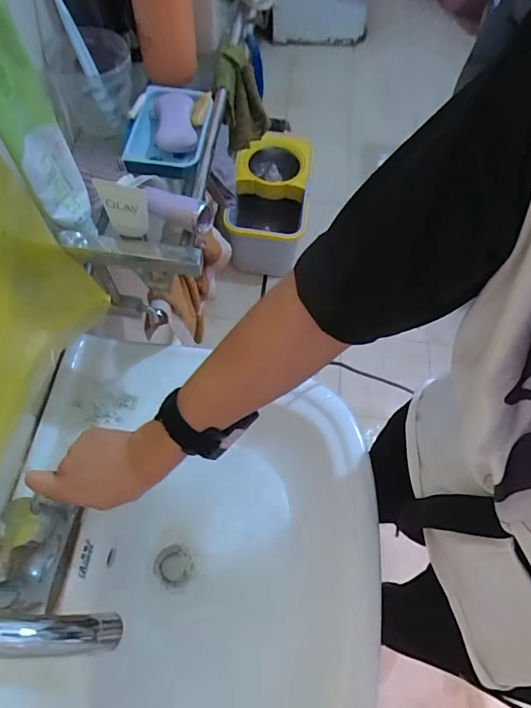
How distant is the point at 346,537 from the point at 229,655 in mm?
208

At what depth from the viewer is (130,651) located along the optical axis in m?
0.526

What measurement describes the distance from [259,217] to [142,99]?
118.4 cm

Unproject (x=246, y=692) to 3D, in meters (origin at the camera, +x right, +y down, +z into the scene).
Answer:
(-0.023, 0.401, 0.520)

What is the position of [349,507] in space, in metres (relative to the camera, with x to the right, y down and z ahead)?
(0.119, 0.217, 0.620)

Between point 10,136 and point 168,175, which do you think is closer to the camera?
point 10,136

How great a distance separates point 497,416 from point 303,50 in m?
2.723

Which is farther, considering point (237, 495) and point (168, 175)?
point (237, 495)

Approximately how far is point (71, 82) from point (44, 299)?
0.710ft

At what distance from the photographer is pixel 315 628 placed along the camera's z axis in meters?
0.566

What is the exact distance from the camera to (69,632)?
268 mm

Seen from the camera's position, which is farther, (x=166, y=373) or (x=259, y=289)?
(x=259, y=289)

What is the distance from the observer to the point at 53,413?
56.4 cm

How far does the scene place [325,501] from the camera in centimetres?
62.5

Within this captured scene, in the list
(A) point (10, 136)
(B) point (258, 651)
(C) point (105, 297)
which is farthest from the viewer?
(B) point (258, 651)

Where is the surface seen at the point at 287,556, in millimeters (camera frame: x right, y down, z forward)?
(30, 282, 609)

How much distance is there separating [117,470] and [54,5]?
1.578 ft

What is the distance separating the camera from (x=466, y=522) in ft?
1.205

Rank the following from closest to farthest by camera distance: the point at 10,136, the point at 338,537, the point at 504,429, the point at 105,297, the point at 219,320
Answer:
1. the point at 504,429
2. the point at 10,136
3. the point at 105,297
4. the point at 338,537
5. the point at 219,320

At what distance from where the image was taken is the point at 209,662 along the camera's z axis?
53.8 cm

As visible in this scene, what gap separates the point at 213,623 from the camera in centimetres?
56.6

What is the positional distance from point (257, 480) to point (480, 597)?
320mm

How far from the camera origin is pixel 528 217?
0.679 ft
